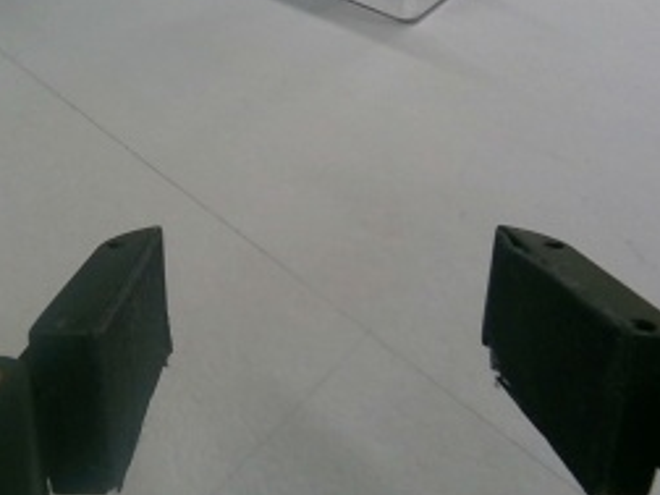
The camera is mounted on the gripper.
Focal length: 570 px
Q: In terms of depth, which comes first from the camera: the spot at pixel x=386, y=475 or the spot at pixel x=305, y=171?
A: Of the spot at pixel x=386, y=475 and the spot at pixel x=305, y=171, the one in front from the camera's view is the spot at pixel x=386, y=475.
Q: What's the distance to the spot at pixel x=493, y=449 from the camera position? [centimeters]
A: The depth of the spot at pixel x=493, y=449 is 16.3 cm.
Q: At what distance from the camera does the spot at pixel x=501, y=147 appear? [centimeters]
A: Seen from the camera, the spot at pixel x=501, y=147 lies at a depth of 23.4 cm.
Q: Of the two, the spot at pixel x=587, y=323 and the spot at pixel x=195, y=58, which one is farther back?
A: Of the spot at pixel x=587, y=323 and the spot at pixel x=195, y=58, the more remote from the camera is the spot at pixel x=195, y=58.
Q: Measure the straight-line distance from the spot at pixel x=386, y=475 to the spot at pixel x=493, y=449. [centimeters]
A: The vector from the spot at pixel x=386, y=475 to the spot at pixel x=493, y=449 has a length of 3.1 cm.
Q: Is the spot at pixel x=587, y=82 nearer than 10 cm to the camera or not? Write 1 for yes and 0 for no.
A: 0
